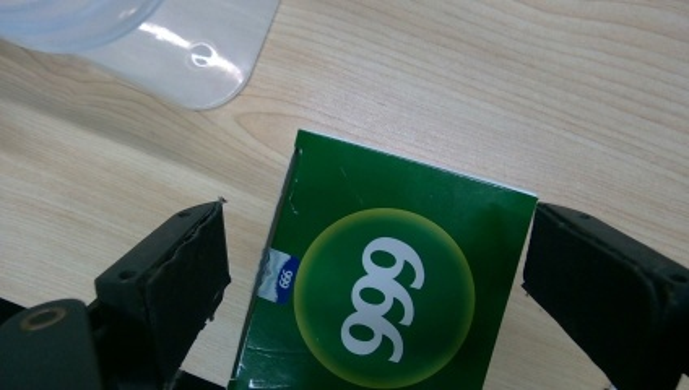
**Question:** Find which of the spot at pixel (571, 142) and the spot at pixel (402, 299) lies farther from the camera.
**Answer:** The spot at pixel (571, 142).

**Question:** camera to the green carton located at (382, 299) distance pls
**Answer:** ~10.6cm.

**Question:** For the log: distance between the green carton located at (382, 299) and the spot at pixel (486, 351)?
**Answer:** ~3.6cm.

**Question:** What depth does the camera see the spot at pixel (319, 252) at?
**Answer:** ~10.6cm.

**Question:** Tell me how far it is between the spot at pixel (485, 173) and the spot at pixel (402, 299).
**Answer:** ~10.2cm.

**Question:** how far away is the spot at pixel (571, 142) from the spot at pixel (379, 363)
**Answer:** ~15.1cm.

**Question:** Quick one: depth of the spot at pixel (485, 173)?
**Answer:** ~18.0cm.

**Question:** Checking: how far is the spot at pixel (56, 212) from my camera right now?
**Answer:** ~18.5cm.

